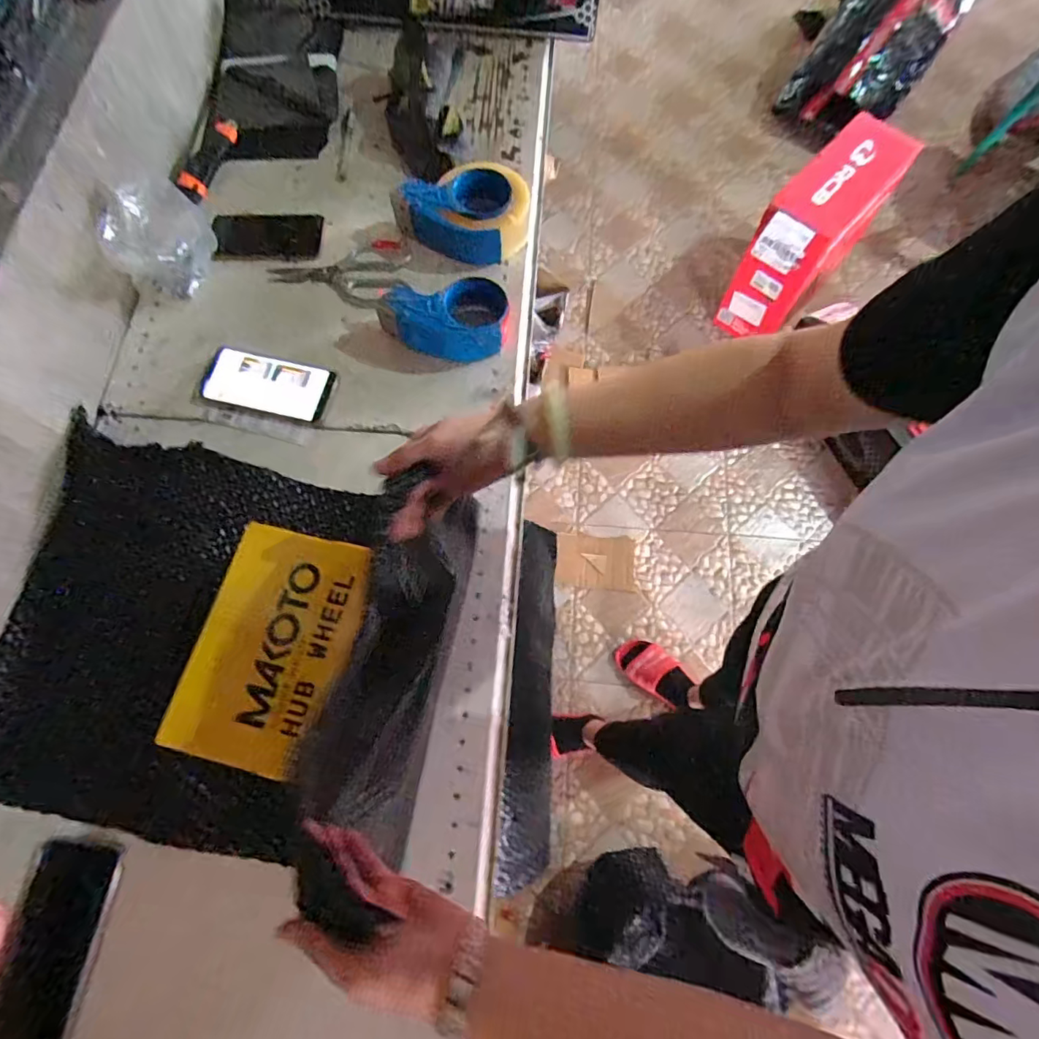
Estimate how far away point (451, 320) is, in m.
0.64
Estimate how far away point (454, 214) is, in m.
0.69
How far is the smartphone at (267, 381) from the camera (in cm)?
66.7
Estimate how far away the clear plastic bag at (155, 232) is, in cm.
67.9
